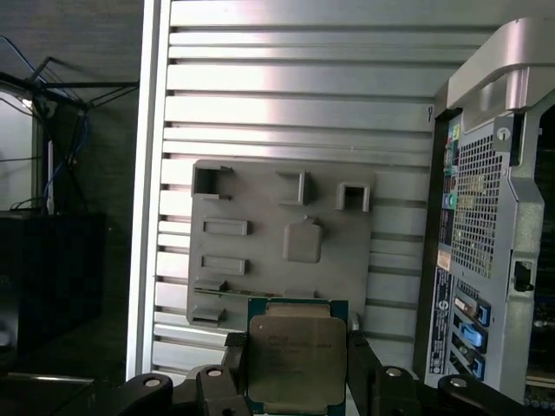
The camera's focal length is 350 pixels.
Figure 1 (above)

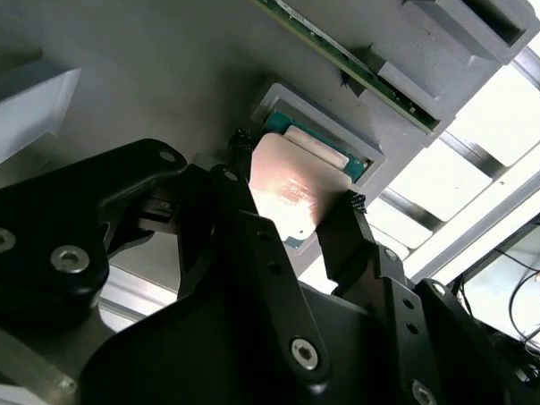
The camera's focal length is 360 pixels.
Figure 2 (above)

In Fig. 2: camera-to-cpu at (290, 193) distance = 14.7 cm
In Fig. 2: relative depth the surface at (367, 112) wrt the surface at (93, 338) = 8.9 cm
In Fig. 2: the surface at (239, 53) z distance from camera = 13.9 cm
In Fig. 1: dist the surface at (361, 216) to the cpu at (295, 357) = 27.2 cm
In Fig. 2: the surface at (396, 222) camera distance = 19.1 cm
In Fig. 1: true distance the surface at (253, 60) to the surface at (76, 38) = 136.2 cm
